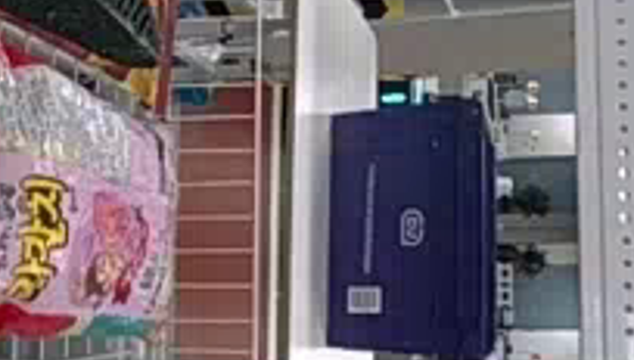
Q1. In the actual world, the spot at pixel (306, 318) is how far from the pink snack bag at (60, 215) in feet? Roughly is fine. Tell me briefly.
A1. Roughly 3 feet in a straight line.

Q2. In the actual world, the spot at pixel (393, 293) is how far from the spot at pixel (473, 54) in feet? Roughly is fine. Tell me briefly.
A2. Roughly 5 feet in a straight line.

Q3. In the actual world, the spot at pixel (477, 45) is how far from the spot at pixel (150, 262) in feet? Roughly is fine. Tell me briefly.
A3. Roughly 7 feet in a straight line.

